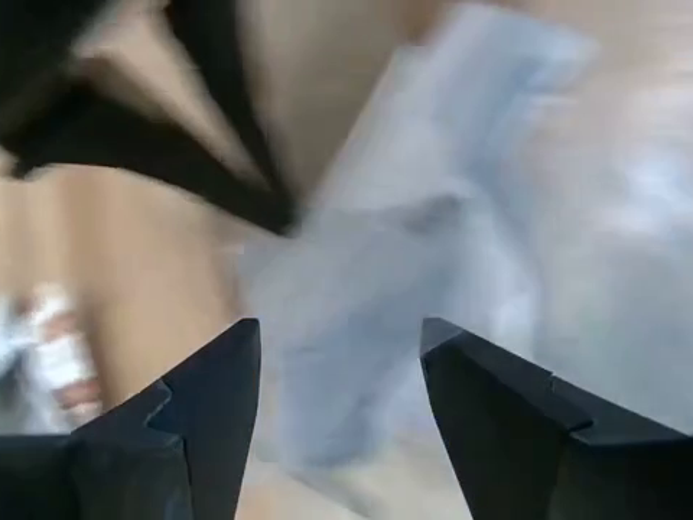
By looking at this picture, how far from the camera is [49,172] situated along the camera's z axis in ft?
0.700

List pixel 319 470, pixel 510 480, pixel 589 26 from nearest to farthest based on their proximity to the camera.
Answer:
pixel 510 480 < pixel 589 26 < pixel 319 470

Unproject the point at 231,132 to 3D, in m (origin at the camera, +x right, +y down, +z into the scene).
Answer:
(-0.033, -0.037, 0.132)

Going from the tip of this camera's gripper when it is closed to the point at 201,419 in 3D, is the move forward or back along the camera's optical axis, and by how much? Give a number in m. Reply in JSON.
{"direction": "back", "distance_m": 0.050}

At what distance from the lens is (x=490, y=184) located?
0.126 meters

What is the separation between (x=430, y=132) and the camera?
133 millimetres

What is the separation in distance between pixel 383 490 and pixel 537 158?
10.0 cm

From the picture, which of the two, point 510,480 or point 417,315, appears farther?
point 417,315

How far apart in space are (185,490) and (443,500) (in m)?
0.095

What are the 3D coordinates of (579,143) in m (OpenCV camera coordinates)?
(0.056, -0.028, 0.118)

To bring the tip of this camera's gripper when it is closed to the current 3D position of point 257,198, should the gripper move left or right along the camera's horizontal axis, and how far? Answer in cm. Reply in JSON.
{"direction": "left", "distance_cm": 2.6}

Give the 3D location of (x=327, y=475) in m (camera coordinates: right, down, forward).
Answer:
(-0.006, 0.067, 0.144)

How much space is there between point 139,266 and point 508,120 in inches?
5.69

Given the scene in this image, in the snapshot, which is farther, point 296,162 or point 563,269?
point 296,162

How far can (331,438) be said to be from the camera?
0.143 m

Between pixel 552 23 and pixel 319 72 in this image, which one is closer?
pixel 552 23

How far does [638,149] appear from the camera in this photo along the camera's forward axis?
113 mm

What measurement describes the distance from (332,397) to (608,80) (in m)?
0.111

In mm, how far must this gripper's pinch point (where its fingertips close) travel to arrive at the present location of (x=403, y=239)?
40

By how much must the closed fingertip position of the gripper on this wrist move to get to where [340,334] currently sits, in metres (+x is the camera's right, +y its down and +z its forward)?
(-0.002, 0.004, 0.034)

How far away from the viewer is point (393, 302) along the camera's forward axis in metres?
0.136

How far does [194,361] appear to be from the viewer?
7.8cm

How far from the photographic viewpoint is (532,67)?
12.2cm

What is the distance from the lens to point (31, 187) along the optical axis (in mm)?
220

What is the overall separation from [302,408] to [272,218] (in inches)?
2.38

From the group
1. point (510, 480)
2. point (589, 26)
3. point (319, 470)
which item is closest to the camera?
point (510, 480)

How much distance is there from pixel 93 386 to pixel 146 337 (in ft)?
0.120
